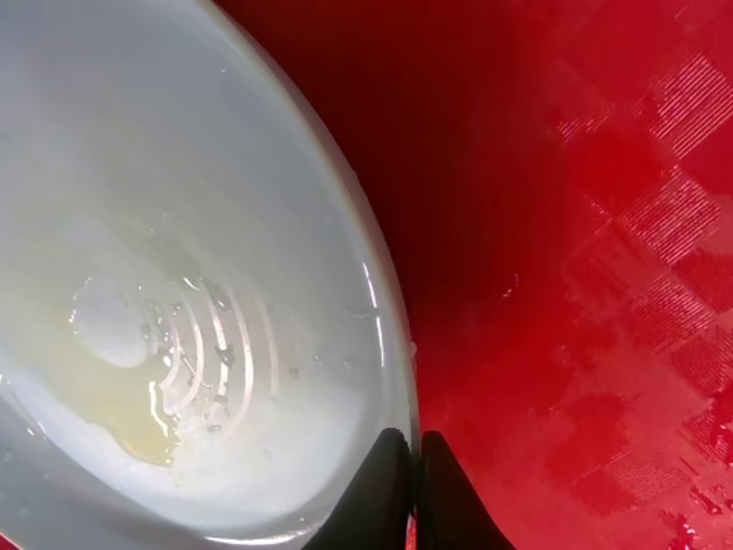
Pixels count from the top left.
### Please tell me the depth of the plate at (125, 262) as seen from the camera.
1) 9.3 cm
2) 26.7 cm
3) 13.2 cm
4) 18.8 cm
3) 13.2 cm

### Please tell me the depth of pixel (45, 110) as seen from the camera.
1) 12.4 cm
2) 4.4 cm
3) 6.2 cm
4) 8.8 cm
1) 12.4 cm

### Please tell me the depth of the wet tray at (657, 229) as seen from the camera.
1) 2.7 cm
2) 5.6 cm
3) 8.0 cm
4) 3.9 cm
3) 8.0 cm

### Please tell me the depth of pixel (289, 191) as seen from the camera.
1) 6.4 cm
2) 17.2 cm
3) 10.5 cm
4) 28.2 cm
3) 10.5 cm

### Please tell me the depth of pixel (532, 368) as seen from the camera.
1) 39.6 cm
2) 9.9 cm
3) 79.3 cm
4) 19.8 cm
2) 9.9 cm

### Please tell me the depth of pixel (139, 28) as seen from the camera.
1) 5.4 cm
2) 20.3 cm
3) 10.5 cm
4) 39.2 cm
3) 10.5 cm

